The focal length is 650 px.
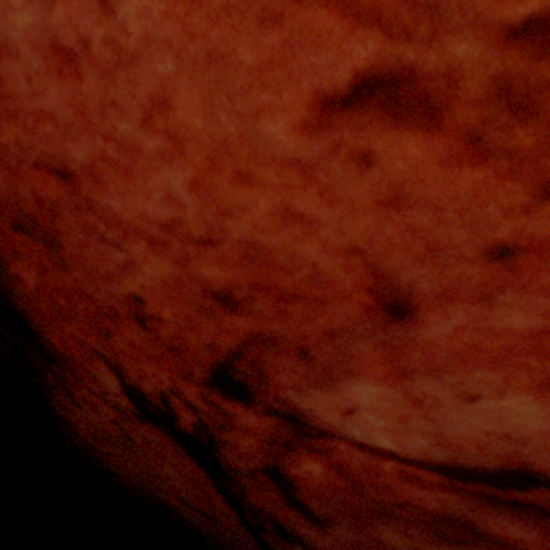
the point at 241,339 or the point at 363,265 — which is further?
the point at 241,339

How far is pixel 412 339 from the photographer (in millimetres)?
3337

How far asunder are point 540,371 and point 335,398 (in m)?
1.17

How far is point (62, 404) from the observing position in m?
6.27

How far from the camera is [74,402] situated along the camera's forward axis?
235 inches

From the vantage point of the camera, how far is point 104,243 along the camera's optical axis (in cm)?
423

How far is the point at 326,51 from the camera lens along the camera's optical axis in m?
2.92

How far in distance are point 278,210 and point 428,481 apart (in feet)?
5.86

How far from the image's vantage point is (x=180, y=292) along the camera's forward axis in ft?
13.3

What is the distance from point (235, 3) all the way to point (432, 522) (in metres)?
2.99

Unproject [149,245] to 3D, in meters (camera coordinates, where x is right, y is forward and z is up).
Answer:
(-0.76, 4.01, 0.15)

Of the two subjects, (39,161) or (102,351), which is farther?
(102,351)

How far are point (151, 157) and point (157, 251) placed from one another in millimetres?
582

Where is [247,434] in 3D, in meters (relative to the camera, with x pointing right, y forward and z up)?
(-0.19, 4.39, -1.12)

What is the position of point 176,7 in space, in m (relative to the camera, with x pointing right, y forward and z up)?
(-0.45, 3.18, 1.14)

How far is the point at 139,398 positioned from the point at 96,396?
73 cm

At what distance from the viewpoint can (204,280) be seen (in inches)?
153

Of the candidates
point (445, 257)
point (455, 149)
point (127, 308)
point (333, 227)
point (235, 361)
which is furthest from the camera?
point (127, 308)

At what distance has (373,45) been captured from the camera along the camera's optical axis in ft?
9.23

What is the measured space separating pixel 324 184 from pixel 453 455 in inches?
63.9

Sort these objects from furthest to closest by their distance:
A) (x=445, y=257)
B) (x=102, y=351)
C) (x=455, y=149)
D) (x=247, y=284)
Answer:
(x=102, y=351)
(x=247, y=284)
(x=445, y=257)
(x=455, y=149)

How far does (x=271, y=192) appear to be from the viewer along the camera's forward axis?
133 inches

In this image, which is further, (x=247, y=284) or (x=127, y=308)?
(x=127, y=308)
